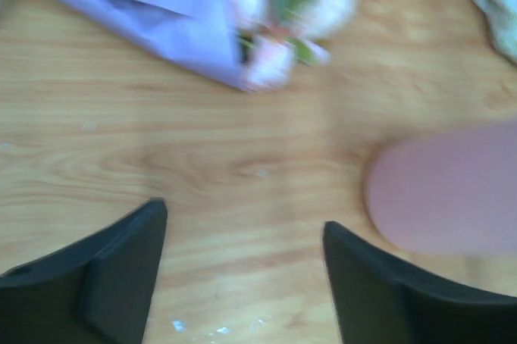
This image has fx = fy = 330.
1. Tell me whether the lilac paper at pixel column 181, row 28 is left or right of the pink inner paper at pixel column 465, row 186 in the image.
left
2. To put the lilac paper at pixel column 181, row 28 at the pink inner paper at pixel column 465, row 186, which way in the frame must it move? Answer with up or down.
down
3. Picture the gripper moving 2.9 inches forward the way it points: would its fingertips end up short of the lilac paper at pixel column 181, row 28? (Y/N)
Y
